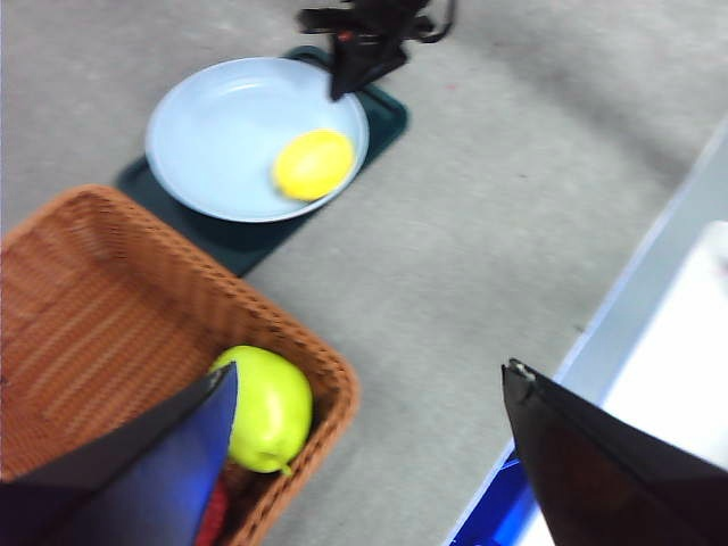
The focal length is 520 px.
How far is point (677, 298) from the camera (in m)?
0.456
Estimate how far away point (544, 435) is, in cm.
10.8
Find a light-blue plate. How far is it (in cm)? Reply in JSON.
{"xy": [217, 137], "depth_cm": 52.3}
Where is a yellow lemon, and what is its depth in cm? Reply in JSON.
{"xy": [313, 165], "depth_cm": 46.5}
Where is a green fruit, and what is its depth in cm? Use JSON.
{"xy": [271, 407], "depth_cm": 32.4}
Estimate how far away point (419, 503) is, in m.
0.378
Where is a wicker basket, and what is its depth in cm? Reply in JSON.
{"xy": [92, 296], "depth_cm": 43.6}
